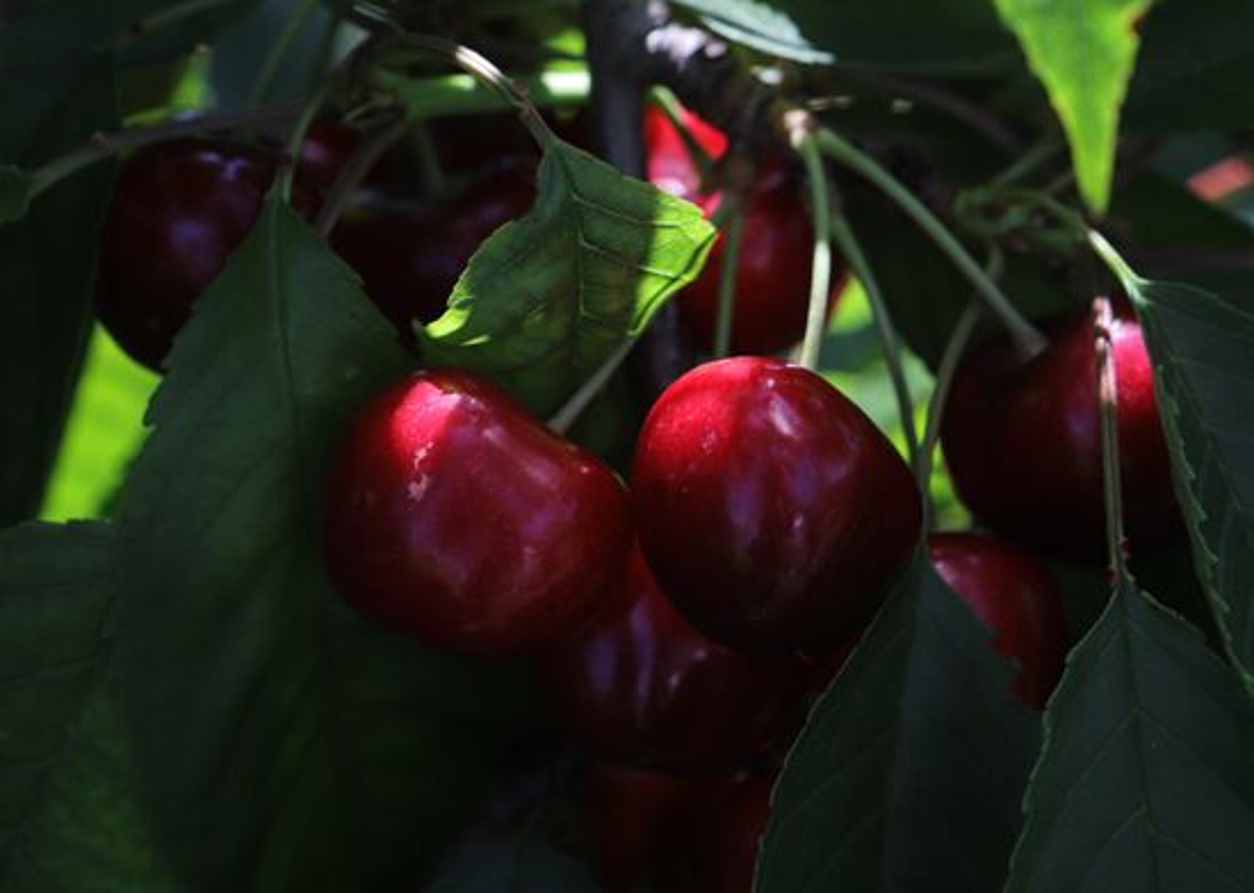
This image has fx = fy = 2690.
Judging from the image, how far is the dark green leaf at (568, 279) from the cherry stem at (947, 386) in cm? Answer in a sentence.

Taking depth into account, the dark green leaf at (568, 279) and the cherry stem at (947, 386) are 4.4cm apart.

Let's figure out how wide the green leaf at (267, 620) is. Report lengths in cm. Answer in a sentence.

The estimated width of the green leaf at (267, 620) is 3.5cm.

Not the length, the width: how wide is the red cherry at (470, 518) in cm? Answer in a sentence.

Measured across, the red cherry at (470, 518) comes to 2.5cm.

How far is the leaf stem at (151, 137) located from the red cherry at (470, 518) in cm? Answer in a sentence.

The distance separating the leaf stem at (151, 137) and the red cherry at (470, 518) is roughly 5.5cm.

